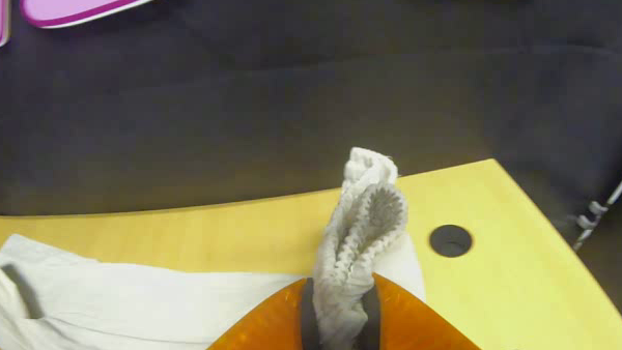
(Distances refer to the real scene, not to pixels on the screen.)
> Please give distance of pixel (351, 2) from pixel (89, 5). Write numbers in words.
twenty-two centimetres
> Which one is farther, camera-wise: pixel (89, 5) or pixel (271, 308)?
pixel (89, 5)
> What depth does the camera see pixel (499, 134) at? Write numbers in words.
forty centimetres
> Compute the depth difference, pixel (573, 154) minus pixel (351, 2). Write numbers in words.
seventeen centimetres
> Please identify which of pixel (57, 168) and pixel (395, 64) is nearest the camera.
pixel (395, 64)
